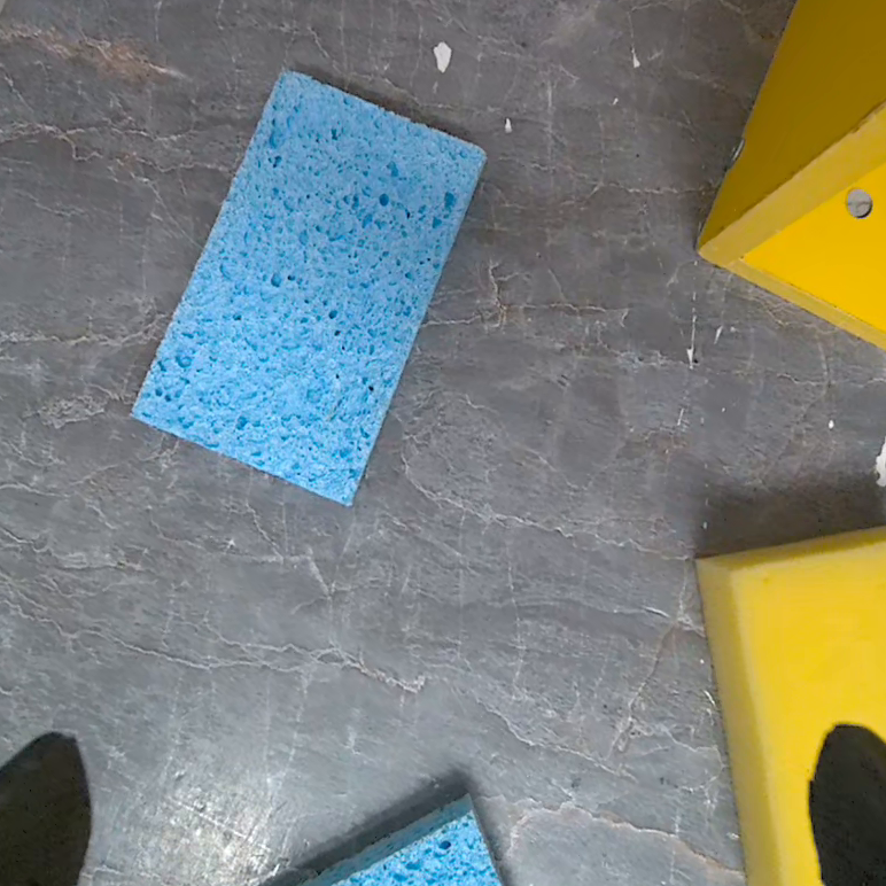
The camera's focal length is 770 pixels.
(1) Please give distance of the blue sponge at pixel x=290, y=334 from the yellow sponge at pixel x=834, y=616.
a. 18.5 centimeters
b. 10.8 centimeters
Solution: a. 18.5 centimeters
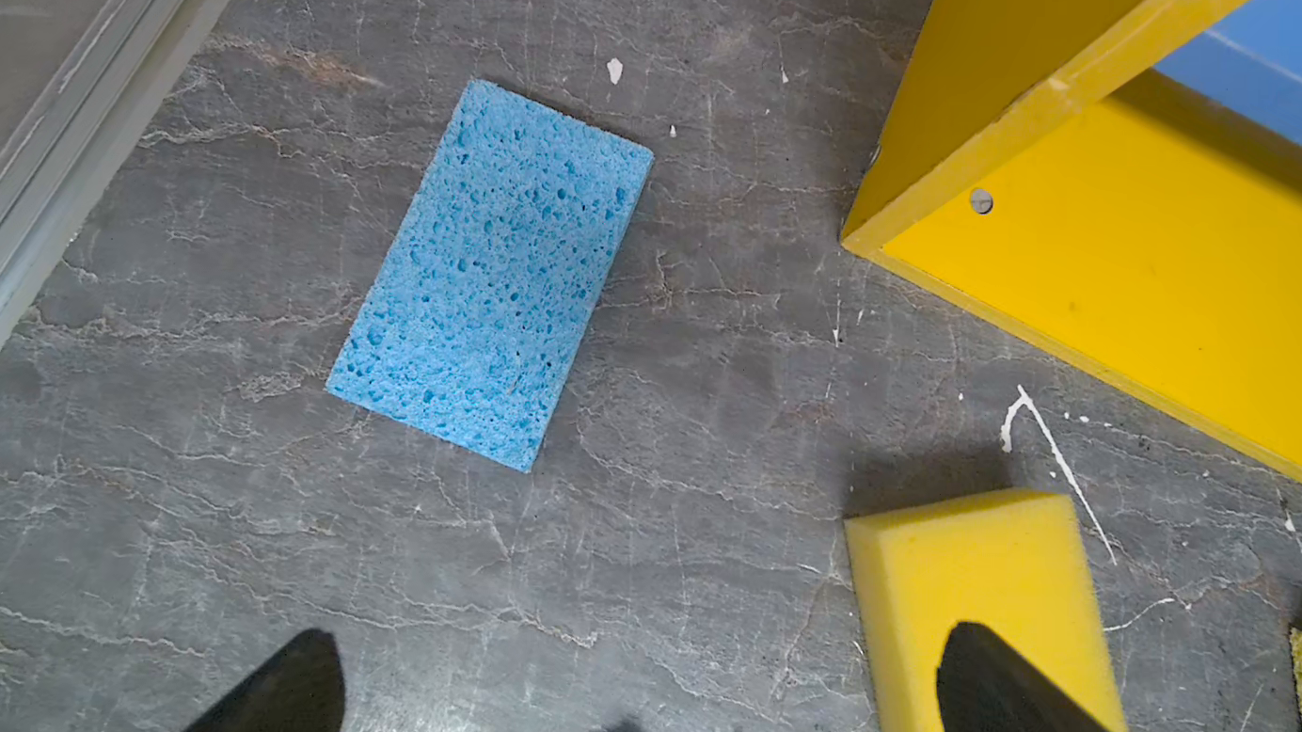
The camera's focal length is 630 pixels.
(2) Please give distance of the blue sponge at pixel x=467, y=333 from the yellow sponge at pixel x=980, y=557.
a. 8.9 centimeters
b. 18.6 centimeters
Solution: b. 18.6 centimeters
